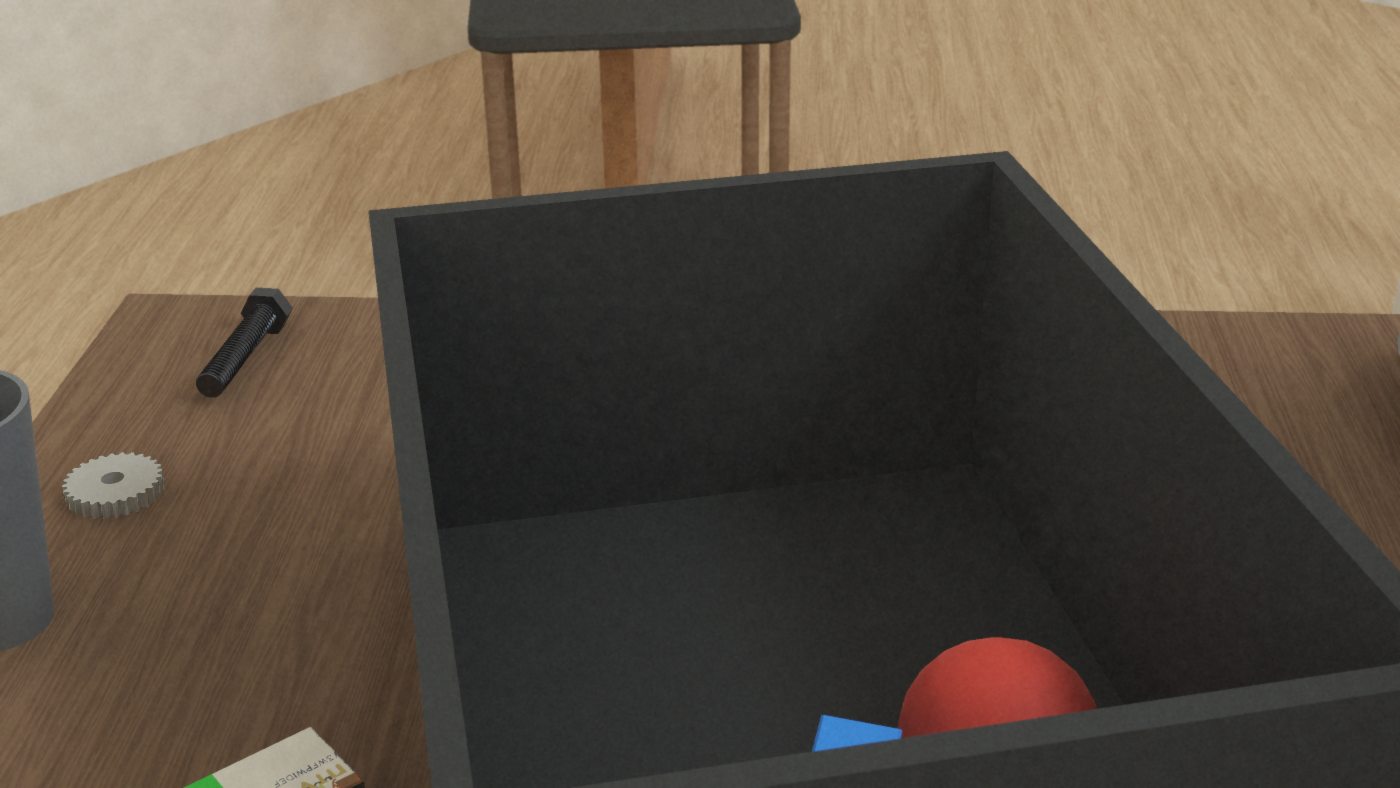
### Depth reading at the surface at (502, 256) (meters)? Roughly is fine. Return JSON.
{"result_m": 0.81}

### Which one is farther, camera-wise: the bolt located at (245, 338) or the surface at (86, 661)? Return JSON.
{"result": "bolt located at (245, 338)"}

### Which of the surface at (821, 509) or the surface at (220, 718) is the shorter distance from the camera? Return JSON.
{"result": "surface at (220, 718)"}

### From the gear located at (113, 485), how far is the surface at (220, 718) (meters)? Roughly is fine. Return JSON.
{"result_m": 0.19}

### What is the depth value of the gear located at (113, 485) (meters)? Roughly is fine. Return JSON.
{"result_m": 0.90}

